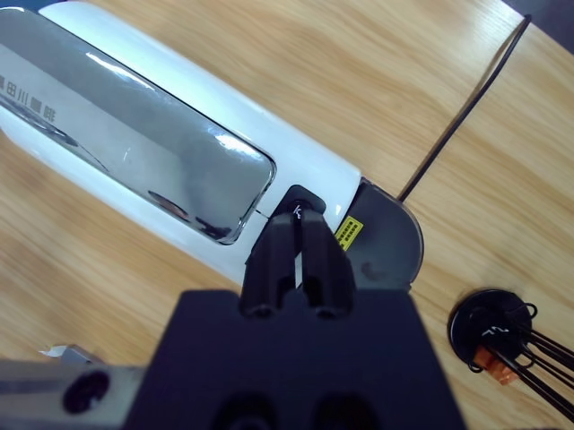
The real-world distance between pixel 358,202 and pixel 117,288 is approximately 35.3 centimeters.
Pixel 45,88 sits 12.8 centimeters from the camera.
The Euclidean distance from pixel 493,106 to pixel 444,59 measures 8.5 centimeters.
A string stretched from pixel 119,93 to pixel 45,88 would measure 3.9 centimeters.
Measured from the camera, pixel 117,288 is 36.1 centimeters away.
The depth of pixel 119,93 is 12.9 centimeters.
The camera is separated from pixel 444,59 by 32.4 centimeters.
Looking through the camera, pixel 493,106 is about 32.8 centimeters away.
